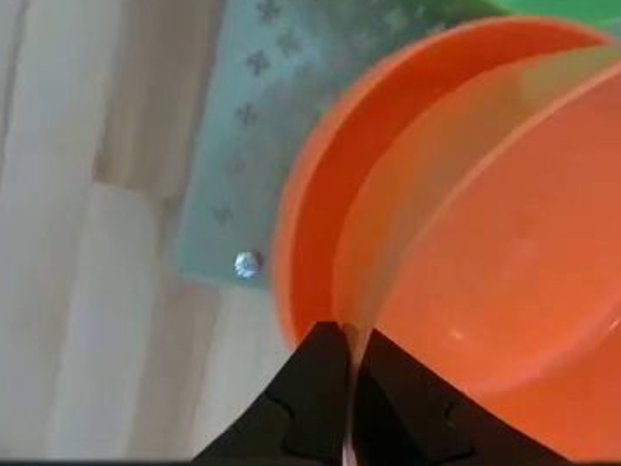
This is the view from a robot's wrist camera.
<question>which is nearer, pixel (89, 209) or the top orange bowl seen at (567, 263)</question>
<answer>The top orange bowl seen at (567, 263)</answer>
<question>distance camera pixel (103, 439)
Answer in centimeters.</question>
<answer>30.9 centimeters</answer>
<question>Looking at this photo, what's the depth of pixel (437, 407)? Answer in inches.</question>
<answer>2.8 inches</answer>
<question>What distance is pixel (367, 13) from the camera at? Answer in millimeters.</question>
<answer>183 millimeters</answer>
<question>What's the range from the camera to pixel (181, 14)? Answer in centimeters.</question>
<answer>29.3 centimeters</answer>
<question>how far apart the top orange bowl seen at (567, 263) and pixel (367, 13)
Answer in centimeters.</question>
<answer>9.7 centimeters</answer>
